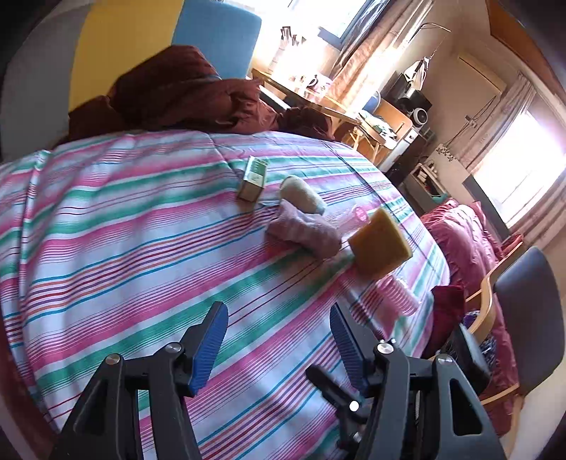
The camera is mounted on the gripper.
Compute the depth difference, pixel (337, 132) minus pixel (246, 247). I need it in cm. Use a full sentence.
Pixel (337, 132) is farther from the camera than pixel (246, 247) by 91.5 centimetres.
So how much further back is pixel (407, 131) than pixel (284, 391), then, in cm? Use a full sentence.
The extra depth of pixel (407, 131) over pixel (284, 391) is 144.7 centimetres.
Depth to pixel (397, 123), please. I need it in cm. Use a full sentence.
The distance from the camera to pixel (397, 123) is 163.7 centimetres.
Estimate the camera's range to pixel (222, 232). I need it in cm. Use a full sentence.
Looking through the camera, pixel (222, 232) is about 24.4 centimetres away.
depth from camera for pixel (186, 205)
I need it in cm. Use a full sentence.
The distance from the camera to pixel (186, 205) comes out to 24.4 centimetres.
